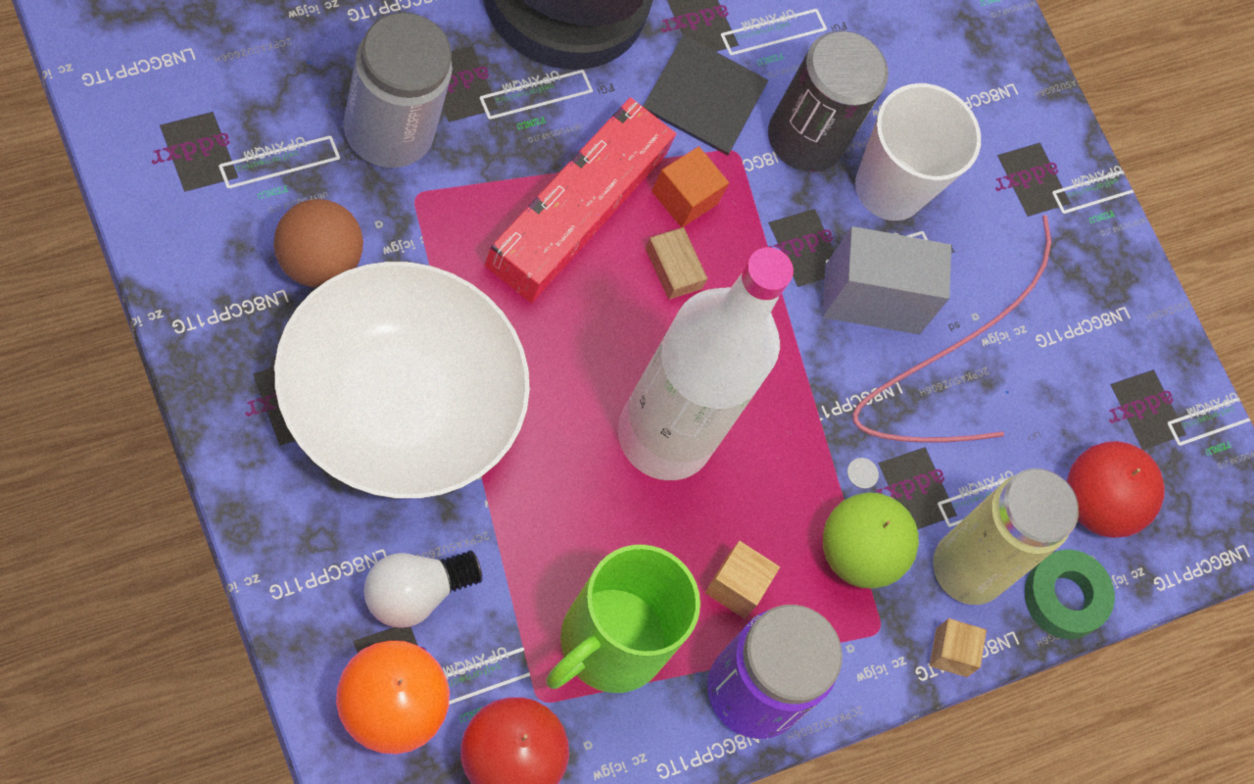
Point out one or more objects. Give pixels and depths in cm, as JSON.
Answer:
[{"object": "bowl", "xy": [402, 379], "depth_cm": 169.4}]

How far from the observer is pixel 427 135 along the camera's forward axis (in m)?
1.733

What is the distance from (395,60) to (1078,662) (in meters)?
1.446

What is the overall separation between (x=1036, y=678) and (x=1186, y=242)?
0.670 m

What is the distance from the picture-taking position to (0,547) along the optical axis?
2541 millimetres

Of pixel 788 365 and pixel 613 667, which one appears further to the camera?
pixel 788 365

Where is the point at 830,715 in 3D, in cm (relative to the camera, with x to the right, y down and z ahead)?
(15.1, 24.0, 167.0)

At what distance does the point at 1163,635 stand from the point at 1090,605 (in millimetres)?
1130

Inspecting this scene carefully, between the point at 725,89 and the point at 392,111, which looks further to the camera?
the point at 725,89

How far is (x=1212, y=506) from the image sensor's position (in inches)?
71.04

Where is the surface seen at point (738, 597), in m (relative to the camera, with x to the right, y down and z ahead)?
(0.082, 0.151, 1.659)

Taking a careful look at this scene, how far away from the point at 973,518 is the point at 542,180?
43.5 cm

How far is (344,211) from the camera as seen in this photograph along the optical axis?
66.05 inches

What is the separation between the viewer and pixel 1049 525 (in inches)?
62.75

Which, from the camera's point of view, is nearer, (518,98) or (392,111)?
(392,111)

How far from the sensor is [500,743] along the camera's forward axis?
1.541 meters

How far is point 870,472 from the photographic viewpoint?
5.740 ft

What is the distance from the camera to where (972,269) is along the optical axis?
1.840 meters
